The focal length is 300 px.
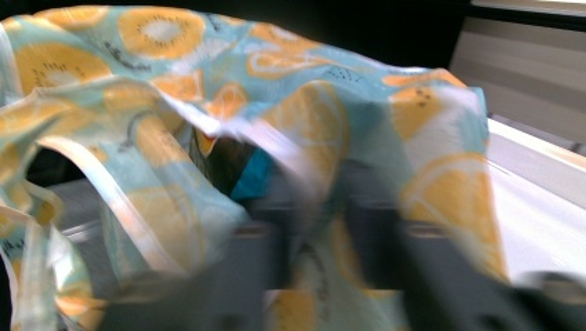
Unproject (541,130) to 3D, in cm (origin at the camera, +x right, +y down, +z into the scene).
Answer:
(113.6, -15.8, 136.1)

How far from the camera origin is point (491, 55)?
1.441 metres

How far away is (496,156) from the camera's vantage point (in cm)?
37.4

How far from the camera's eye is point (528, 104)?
1369 mm

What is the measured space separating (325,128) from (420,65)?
145.6 cm

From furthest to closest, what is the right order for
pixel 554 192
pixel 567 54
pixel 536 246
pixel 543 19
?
pixel 567 54 → pixel 543 19 → pixel 554 192 → pixel 536 246

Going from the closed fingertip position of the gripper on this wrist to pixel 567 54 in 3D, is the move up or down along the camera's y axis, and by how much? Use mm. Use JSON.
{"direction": "up", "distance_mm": 452}

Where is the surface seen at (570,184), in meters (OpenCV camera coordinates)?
(0.294, 0.021, 0.315)

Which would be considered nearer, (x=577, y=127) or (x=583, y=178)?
(x=583, y=178)

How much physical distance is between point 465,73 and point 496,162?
1.449 m

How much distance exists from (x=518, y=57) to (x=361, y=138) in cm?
165.1

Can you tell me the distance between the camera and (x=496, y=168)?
0.367 m

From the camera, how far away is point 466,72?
1569 mm

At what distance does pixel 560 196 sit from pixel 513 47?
137.2cm

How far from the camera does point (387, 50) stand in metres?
1.496

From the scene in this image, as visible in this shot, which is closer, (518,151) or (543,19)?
(518,151)

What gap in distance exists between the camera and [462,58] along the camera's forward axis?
5.139ft

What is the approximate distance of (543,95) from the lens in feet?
4.292

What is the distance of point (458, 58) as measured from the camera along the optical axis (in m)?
1.585

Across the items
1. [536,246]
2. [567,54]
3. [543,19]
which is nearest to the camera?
[536,246]

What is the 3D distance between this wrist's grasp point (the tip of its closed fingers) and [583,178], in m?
0.349

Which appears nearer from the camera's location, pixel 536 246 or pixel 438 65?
pixel 536 246

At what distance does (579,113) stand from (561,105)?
0.224 feet

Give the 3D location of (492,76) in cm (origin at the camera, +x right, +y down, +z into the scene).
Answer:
(98.3, -43.4, 146.2)

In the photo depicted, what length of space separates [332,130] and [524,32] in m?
1.647

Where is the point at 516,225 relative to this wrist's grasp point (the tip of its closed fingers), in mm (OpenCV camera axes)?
(210, 53, 179)
